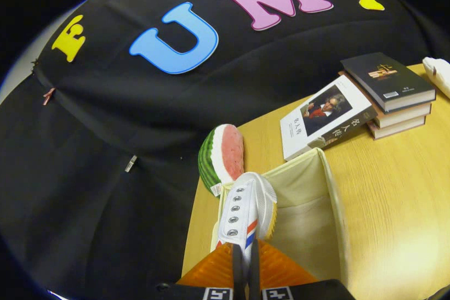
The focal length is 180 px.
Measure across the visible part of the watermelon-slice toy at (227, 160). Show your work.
True size ≈ 13.6 cm
Edge pixels: (198, 160), (243, 160)
Apparent size = 243 - 198 = 45 px
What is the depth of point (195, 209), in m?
0.663
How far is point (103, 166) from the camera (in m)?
0.683
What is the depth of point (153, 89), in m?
0.625
